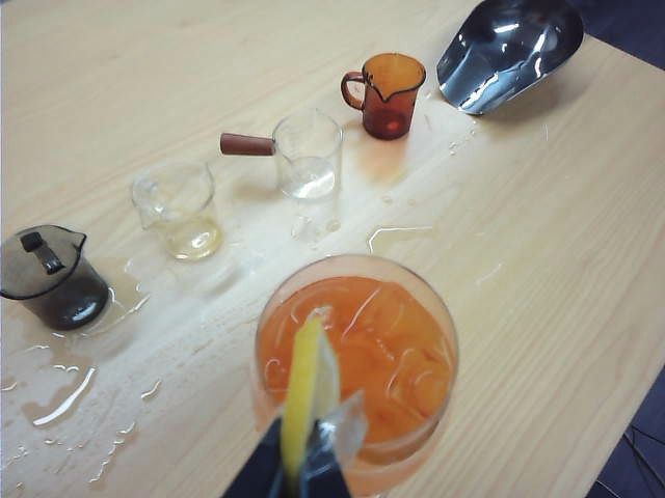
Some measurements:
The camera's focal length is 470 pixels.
Input: Let me know the depth of pixel (491, 385). (in millimetres)
Output: Pixel (491, 385) sits about 342 mm away.
Input: Pixel (434, 28) from pixel (451, 300), distance, in millimetres?
Output: Roughly 378 mm.
Input: Pixel (434, 28) and pixel (182, 275): which of them is farther from the lens?
Output: Farther: pixel (434, 28)
Input: Say the depth of pixel (451, 300). (in millimetres)
Output: That's 378 mm.
Input: From where this photo was taken, how far away is pixel (115, 438), in millimetres?
Output: 314 mm from the camera.
